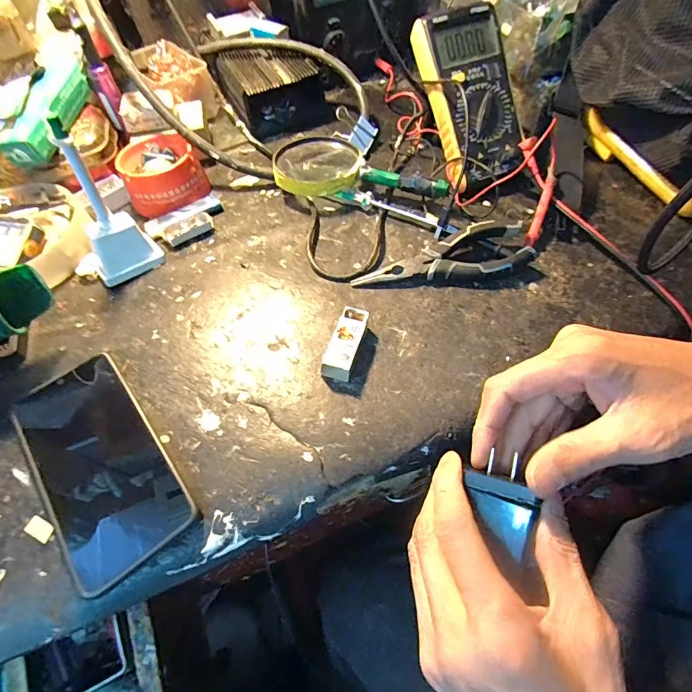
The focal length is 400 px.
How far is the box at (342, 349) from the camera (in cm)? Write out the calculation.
Edge pixels: (355, 307), (331, 380)
True span ≈ 6.1 cm
Span in pixels = √((355 − 331)² + (380 − 307)²) = 77 px
Distance = focal length × true span ÷ span in pixels = 400 × 6.1 ÷ 77 = 31.7 cm
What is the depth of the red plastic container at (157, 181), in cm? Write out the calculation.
Edge pixels: (126, 190), (198, 159)
True span ≈ 8.6 cm
Span in pixels = √((198 − 126)² + (190 − 159)²) = 78 px
Distance = focal length × true span ÷ span in pixels = 400 × 8.6 ÷ 78 = 44.1 cm
